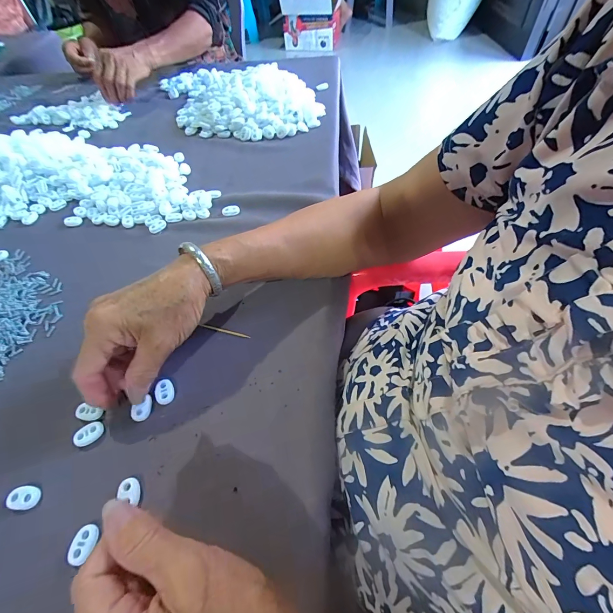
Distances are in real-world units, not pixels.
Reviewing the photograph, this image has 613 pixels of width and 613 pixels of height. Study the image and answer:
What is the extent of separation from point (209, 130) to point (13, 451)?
19.95 inches

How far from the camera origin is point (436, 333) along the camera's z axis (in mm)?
244

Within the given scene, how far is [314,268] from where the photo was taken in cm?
32.1

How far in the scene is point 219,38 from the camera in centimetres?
73.6

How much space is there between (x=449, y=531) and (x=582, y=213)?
0.643 feet

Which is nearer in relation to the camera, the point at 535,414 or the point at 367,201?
the point at 535,414

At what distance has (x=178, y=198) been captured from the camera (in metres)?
0.433

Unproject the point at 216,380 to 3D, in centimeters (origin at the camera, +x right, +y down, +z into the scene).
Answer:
(-8.2, 6.7, 28.9)

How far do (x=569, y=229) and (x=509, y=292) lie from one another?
1.60 inches

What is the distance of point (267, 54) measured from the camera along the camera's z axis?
2336mm

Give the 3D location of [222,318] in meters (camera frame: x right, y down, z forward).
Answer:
(-0.086, 0.012, 0.326)

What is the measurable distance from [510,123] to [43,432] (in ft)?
1.401

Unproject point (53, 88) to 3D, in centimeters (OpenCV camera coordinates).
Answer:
(-56.8, -49.1, 71.9)

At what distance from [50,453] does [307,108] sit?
59.3 cm

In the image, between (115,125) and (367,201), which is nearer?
(367,201)

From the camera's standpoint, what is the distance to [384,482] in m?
0.224

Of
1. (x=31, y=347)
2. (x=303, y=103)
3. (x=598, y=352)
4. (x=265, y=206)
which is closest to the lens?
(x=598, y=352)

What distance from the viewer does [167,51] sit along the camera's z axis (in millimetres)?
642

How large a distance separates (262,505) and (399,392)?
12.7cm

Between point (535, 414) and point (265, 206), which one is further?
point (265, 206)

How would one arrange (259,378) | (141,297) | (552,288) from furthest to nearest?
(259,378) > (141,297) > (552,288)

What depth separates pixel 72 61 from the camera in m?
0.693

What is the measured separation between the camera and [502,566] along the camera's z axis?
0.568ft
